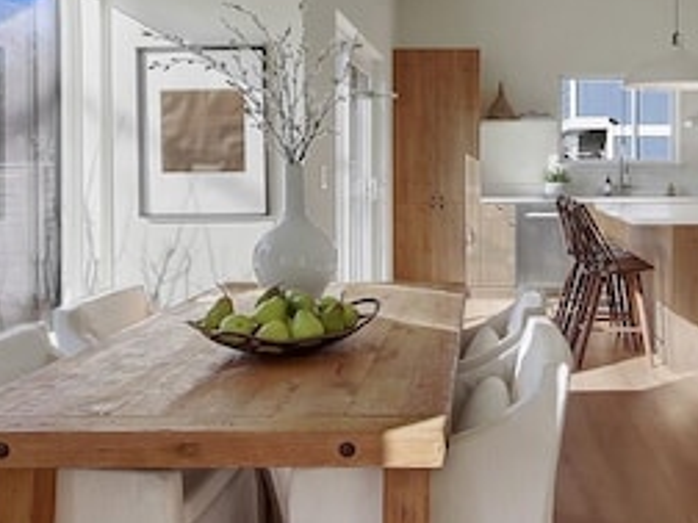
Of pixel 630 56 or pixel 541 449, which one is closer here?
pixel 541 449

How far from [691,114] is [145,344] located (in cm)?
714

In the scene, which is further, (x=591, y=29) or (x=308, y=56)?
(x=591, y=29)

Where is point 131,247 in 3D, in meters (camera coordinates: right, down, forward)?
(-0.94, -0.08, 4.40)

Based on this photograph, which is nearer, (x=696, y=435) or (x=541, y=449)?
(x=541, y=449)

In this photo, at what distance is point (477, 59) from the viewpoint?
26.0ft

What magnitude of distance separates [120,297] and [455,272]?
537cm

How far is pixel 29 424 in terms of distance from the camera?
6.00ft

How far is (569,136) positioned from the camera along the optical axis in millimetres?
8544

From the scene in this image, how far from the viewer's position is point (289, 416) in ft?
5.93

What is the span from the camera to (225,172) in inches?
168

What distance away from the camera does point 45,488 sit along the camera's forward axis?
2015 mm

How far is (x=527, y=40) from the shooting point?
8510mm

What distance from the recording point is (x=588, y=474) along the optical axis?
3551 mm

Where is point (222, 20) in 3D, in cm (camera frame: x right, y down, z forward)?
(-54, -107, 415)

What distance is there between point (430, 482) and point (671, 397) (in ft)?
9.88

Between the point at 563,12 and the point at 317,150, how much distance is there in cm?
488

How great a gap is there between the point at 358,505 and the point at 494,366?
2.37ft

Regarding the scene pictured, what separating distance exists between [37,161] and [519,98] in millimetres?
5476

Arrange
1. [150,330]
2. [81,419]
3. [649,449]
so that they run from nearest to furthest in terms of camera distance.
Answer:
[81,419] → [150,330] → [649,449]

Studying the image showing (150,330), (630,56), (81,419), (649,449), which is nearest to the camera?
(81,419)

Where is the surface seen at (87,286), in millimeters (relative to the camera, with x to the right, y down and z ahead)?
(-1108, 92, 4341)

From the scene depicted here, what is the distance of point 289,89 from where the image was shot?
406 cm
